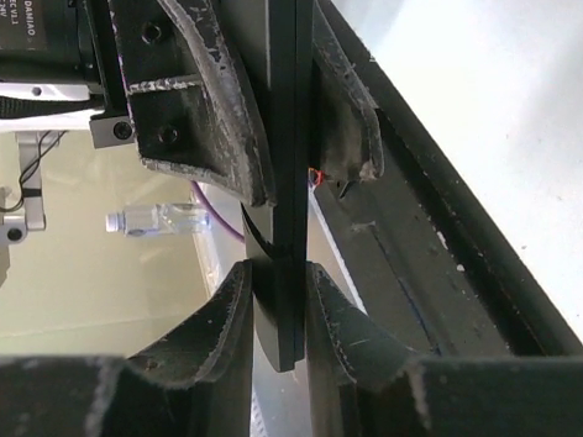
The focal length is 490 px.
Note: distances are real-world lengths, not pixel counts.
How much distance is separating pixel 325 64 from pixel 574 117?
0.212 metres

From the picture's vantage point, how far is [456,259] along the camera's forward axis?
333mm

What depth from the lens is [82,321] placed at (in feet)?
4.647

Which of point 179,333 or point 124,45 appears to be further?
point 124,45

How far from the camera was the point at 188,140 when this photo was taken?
143mm

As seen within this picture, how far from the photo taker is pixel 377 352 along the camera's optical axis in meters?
0.079

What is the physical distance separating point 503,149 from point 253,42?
24.5 centimetres

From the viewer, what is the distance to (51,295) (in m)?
1.379

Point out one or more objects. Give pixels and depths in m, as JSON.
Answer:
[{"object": "remote", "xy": [283, 99], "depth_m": 0.095}]

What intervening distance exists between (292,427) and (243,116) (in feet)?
1.936

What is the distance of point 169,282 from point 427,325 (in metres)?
1.254

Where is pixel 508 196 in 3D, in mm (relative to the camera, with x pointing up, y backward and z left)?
(13, -294, -132)

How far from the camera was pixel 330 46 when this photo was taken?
100mm

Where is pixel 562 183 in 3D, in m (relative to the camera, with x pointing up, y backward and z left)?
(0.019, -0.261, -0.147)

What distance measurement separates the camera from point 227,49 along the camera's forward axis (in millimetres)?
97

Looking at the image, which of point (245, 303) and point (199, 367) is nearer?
point (199, 367)

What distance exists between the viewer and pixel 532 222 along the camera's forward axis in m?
0.279

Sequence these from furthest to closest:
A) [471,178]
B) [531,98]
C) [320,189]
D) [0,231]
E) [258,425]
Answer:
[0,231] > [258,425] > [320,189] > [471,178] > [531,98]
